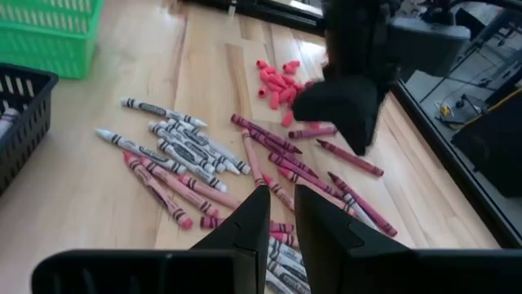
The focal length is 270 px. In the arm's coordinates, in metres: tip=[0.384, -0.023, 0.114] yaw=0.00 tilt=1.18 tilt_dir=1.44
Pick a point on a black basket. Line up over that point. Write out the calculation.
Black basket: at (28, 84)
Spot straight below the gripper: (224, 288)
Offset right in the image ≈ -0.178 m
Offset up in the image ≈ 0.114 m
Image right, in the arm's axes = (cos(yaw), sin(yaw)) = (cos(0.00), sin(0.00)) = (1.000, 0.000)
Image up, in the arm's axes = (-sin(yaw), cos(yaw)) = (0.000, 1.000)
Move = offset right · image right + offset up · image up = -0.178 · (1.000, 0.000) + 0.114 · (0.000, 1.000) = (-0.178, 0.114) m
Goal = tip + move = (0.384, -0.023) + (-0.178, 0.114) = (0.206, 0.091) m
Length of the move = √((-0.178)² + 0.114²) = 0.211 m
Already lined up (within 0.02 m)? 0.211 ≥ 0.02, so no
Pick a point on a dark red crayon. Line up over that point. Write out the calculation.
Dark red crayon: at (240, 121)
Spot straight below the gripper: (224, 288)
Offset right in the image ≈ -0.003 m
Offset up in the image ≈ 0.177 m
Image right, in the arm's axes = (cos(yaw), sin(yaw)) = (cos(0.00), sin(0.00)) = (1.000, 0.000)
Image up, in the arm's axes = (-sin(yaw), cos(yaw)) = (0.000, 1.000)
Move = offset right · image right + offset up · image up = -0.003 · (1.000, 0.000) + 0.177 · (0.000, 1.000) = (-0.003, 0.177) m
Goal = tip + move = (0.384, -0.023) + (-0.003, 0.177) = (0.381, 0.154) m
Length of the move = √((-0.003)² + 0.177²) = 0.177 m
Already lined up (within 0.02 m)? 0.177 ≥ 0.02, so no
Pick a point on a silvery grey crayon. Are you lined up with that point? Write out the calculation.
Silvery grey crayon: at (112, 138)
Spot straight below the gripper: (224, 288)
Offset right in the image ≈ -0.117 m
Offset up in the image ≈ 0.111 m
Image right, in the arm's axes = (cos(yaw), sin(yaw)) = (cos(0.00), sin(0.00)) = (1.000, 0.000)
Image up, in the arm's axes = (-sin(yaw), cos(yaw)) = (0.000, 1.000)
Move = offset right · image right + offset up · image up = -0.117 · (1.000, 0.000) + 0.111 · (0.000, 1.000) = (-0.117, 0.111) m
Goal = tip + move = (0.384, -0.023) + (-0.117, 0.111) = (0.267, 0.088) m
Length of the move = √((-0.117)² + 0.111²) = 0.161 m
Lined up (within 0.02 m)? 0.161 ≥ 0.02, so no
